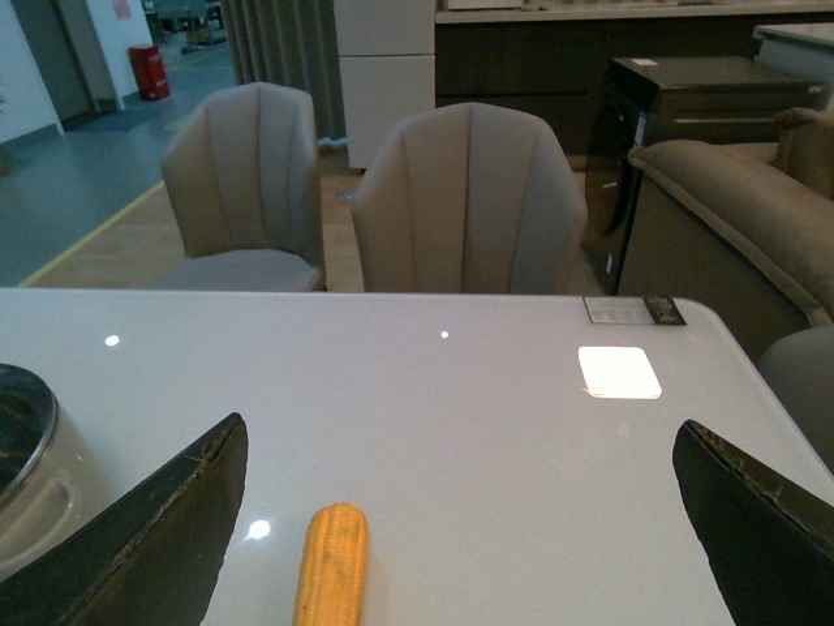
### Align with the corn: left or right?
Left.

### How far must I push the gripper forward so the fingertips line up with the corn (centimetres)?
Approximately 16.1 centimeters.

